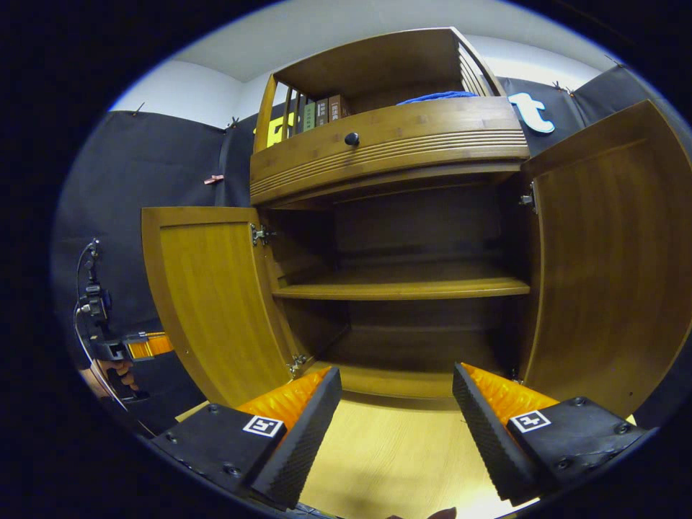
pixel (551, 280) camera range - 21.3 cm
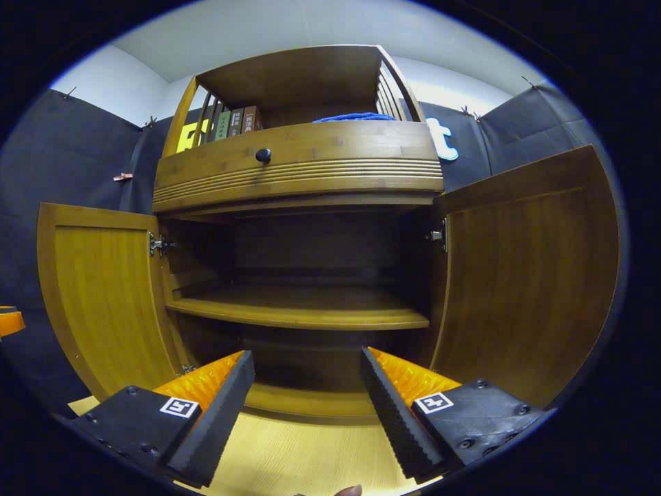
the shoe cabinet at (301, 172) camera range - 30.7 cm
